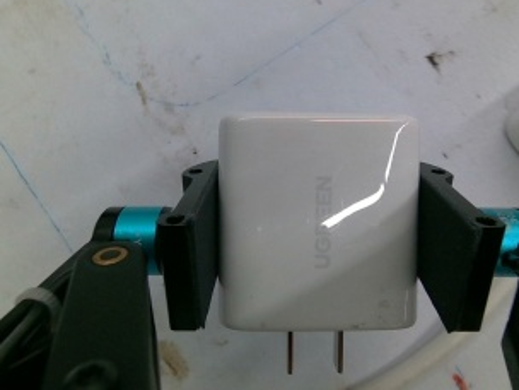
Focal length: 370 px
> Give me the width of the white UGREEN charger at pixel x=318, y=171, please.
2in
